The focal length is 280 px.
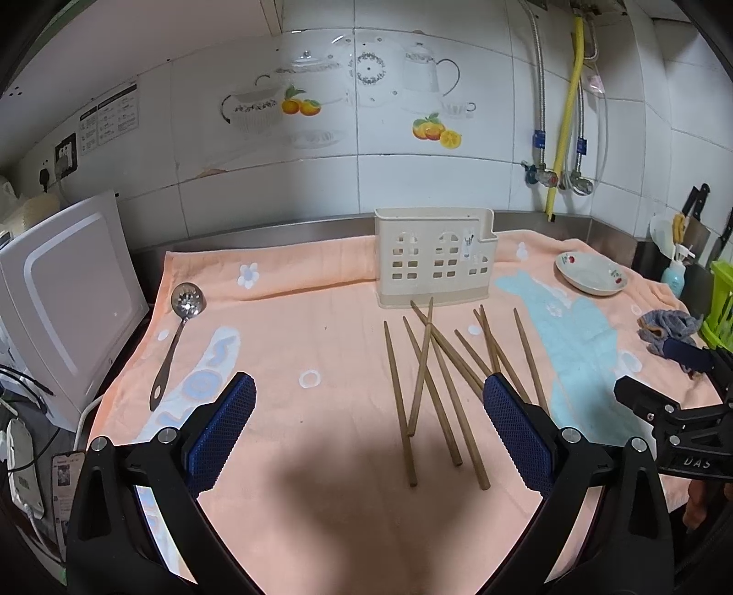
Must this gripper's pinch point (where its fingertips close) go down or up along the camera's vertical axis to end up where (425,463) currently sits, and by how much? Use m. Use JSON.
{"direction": "down", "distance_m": 0.113}

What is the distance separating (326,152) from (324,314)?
0.890 ft

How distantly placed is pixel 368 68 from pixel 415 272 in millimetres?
361

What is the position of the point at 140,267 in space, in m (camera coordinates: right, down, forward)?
(-0.445, -0.054, 0.415)

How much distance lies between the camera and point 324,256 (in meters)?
0.473

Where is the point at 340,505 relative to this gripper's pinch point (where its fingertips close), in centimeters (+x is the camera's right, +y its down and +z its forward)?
(-2.3, 13.4, 5.0)

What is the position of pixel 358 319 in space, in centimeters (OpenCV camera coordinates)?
(-1.6, 3.4, 40.9)

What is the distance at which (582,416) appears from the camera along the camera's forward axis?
0.748 feet

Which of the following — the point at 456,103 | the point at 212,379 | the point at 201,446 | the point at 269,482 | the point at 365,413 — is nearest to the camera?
the point at 201,446

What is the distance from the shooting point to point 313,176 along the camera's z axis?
0.448 meters

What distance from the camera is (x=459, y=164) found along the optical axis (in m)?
0.482

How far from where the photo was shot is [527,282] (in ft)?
1.641

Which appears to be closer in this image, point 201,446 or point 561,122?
point 201,446

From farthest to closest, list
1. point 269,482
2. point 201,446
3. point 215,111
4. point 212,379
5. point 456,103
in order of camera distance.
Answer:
1. point 456,103
2. point 215,111
3. point 212,379
4. point 269,482
5. point 201,446

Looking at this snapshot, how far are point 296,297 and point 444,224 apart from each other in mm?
265

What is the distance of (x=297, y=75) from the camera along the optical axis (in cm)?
35.0

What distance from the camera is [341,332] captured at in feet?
1.256

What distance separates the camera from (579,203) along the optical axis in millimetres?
572

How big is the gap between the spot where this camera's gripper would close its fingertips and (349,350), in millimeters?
223

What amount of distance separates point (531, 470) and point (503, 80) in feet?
2.080

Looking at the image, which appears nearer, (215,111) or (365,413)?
(365,413)

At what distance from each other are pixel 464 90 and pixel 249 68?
0.387 m

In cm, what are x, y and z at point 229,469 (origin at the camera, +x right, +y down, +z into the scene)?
(-12.8, 15.9, 20.0)

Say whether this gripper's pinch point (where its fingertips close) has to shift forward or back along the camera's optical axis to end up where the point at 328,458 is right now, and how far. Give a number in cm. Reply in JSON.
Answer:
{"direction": "forward", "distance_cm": 8.9}

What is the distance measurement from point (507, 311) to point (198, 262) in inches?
20.85

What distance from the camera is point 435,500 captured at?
181 millimetres

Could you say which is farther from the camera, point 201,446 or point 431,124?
point 431,124
